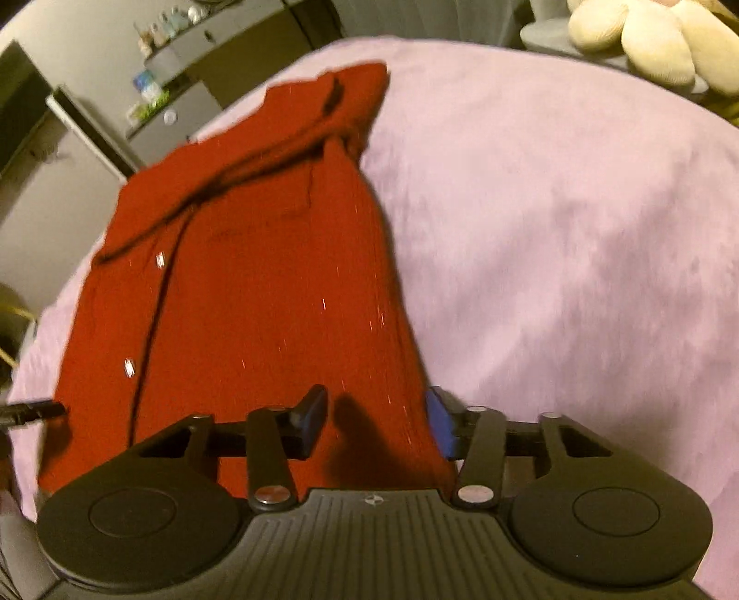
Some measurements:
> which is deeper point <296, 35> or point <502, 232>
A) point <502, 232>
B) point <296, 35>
B
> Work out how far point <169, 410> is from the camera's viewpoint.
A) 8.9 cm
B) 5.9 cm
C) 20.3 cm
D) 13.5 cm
C
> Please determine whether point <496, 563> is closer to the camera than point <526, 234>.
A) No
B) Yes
B
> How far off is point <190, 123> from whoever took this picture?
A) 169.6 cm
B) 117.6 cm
B
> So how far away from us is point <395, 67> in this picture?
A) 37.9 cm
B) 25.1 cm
A
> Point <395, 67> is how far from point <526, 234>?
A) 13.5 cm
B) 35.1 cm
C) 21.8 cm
B
